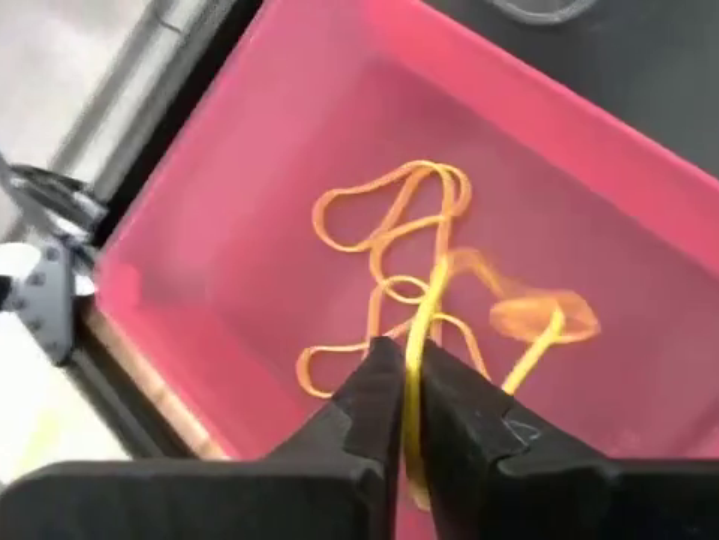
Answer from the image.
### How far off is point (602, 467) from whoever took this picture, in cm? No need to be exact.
The depth is 3 centimetres.

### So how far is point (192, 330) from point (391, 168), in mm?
roughly 135 millimetres

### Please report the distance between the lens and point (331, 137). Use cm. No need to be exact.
Approximately 26 centimetres.

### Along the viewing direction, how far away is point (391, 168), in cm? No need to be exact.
Depth: 25 centimetres.

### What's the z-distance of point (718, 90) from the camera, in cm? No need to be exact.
Estimated at 21 centimetres.

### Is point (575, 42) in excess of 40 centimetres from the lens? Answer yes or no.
no

